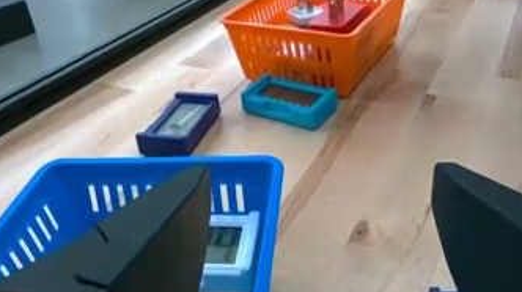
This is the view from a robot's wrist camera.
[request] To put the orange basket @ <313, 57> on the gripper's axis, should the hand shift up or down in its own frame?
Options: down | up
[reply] down
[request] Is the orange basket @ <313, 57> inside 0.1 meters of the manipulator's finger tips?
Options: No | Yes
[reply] No
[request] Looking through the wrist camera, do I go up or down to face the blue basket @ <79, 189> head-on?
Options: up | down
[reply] down
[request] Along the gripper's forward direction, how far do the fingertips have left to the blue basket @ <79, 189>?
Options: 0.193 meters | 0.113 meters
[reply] 0.113 meters
